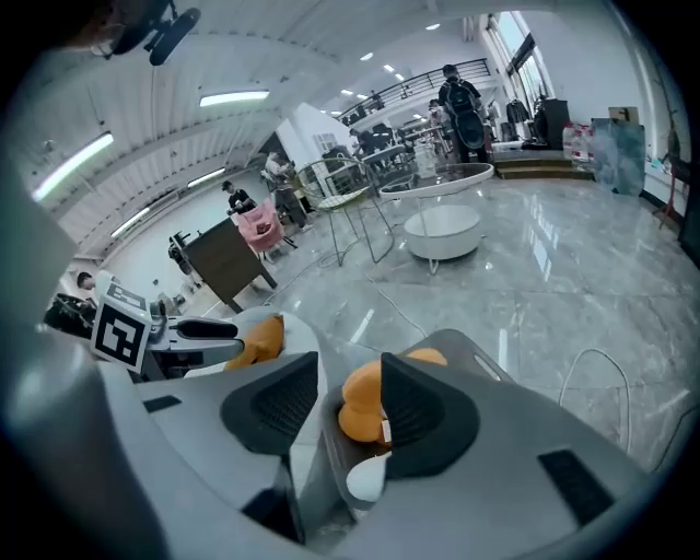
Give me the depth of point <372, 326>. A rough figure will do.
Roughly 73 centimetres.
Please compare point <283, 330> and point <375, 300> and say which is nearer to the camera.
Going with point <283, 330>.
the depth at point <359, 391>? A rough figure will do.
29 centimetres, roughly.
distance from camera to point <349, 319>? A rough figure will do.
Its depth is about 82 centimetres.
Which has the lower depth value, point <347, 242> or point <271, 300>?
It's point <271, 300>.
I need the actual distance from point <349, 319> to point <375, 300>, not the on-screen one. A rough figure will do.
approx 17 centimetres
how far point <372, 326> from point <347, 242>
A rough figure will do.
It comes to 112 centimetres.
